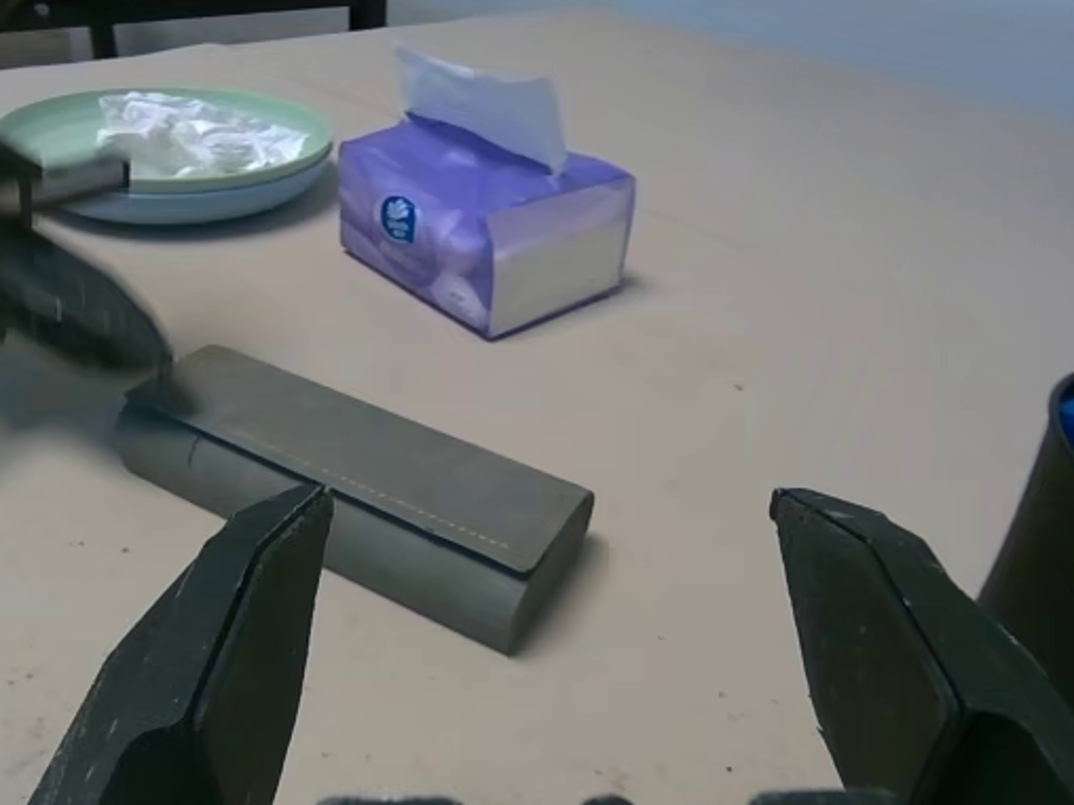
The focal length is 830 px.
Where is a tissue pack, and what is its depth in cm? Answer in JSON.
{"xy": [500, 235], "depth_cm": 35.7}
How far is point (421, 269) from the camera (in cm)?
38.9
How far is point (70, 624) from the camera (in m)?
0.228
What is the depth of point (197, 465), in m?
0.266
